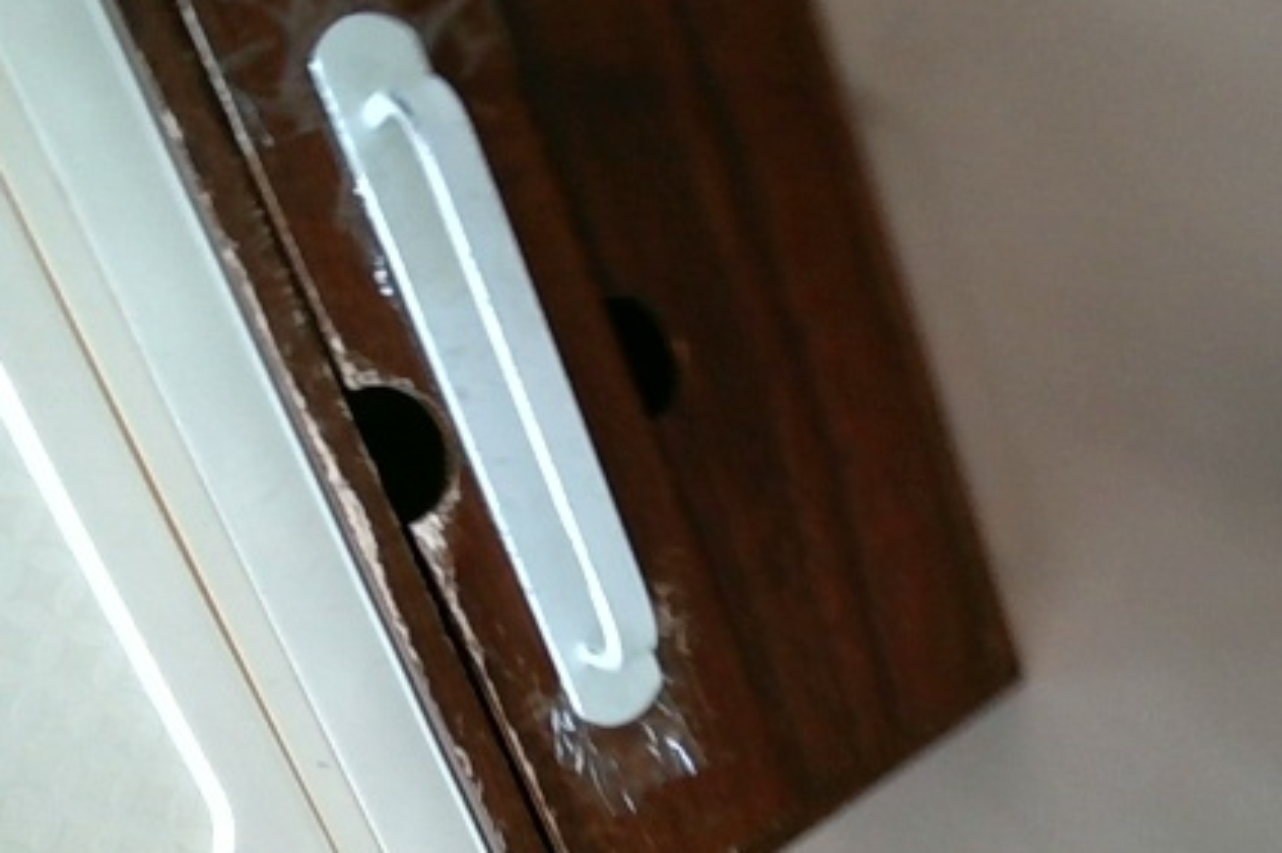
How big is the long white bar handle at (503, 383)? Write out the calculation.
Physical size ≈ 21.4 cm
Edge pixels: (357, 13), (635, 715)
Apparent size = √((635 − 357)² + (715 − 13)²) = 755 px
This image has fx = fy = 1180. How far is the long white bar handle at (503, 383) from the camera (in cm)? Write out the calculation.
Distance = focal length × physical size ÷ apparent size = 1180 × 21.4 ÷ 755 = 33.4 cm
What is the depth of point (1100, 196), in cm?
33.7
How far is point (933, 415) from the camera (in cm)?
43.0
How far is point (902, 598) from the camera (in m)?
0.430
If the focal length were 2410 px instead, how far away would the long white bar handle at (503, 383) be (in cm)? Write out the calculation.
Distance = focal length × physical size ÷ apparent size = 2410 × 21.4 ÷ 755 = 68.3 cm
